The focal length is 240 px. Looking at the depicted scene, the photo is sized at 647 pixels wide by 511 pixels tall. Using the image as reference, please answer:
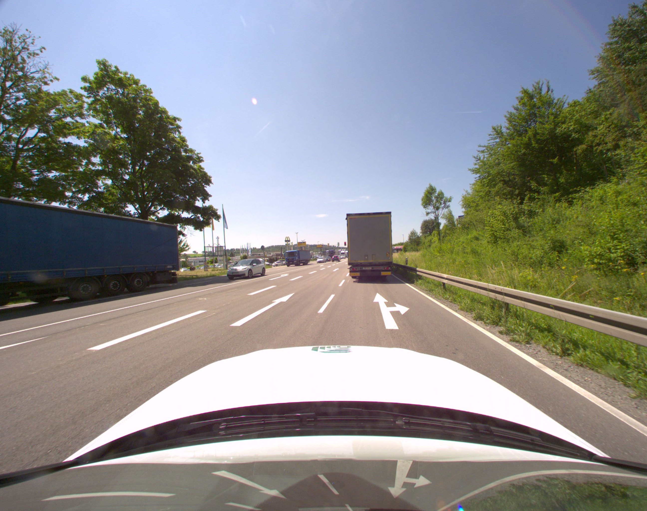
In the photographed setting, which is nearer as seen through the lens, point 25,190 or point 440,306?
point 440,306

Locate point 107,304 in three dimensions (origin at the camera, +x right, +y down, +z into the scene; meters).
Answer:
(-8.52, 1.92, 9.35)

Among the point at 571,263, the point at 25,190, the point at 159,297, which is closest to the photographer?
the point at 571,263

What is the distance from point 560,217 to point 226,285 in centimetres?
2038

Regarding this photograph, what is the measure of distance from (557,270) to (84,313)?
16.4m

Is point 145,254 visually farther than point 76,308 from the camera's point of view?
Yes

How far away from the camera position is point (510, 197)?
1076 inches

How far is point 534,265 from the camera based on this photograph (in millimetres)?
10479

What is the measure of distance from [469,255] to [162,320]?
2000cm

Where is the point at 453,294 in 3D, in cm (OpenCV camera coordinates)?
(418, 133, 805)

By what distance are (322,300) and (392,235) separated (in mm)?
6850

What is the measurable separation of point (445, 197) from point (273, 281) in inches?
958

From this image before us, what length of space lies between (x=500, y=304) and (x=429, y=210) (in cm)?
2838

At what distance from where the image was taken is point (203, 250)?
4058 cm

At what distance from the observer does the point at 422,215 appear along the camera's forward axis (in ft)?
102

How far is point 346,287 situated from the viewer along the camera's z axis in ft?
39.5

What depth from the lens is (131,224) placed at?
13252mm

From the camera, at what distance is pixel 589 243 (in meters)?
8.86

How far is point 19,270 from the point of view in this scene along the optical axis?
8806 mm

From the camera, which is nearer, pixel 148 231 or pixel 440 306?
pixel 440 306

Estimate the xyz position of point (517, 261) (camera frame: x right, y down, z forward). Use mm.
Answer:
(9472, 374, 12096)

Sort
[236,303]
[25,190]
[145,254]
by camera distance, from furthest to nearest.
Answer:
[25,190]
[145,254]
[236,303]

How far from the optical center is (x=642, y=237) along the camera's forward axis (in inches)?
270
